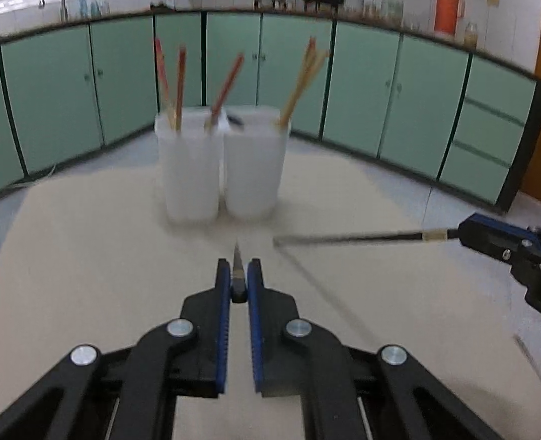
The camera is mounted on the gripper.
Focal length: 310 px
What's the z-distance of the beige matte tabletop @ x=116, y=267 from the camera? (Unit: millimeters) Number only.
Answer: 298
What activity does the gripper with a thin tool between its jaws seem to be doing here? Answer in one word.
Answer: Sorting
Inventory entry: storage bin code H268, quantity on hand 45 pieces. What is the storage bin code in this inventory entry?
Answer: The storage bin code is H268.
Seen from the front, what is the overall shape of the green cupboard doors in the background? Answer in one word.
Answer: Rectangular
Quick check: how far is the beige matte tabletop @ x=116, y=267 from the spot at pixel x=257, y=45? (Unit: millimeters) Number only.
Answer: 1732
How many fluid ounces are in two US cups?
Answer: 16 fluid ounces
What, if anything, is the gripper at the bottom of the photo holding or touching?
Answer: It appears to be holding a thin, dark, pointed stick-like object between its two fingers.
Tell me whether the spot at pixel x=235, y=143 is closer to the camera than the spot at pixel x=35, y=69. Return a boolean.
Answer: true
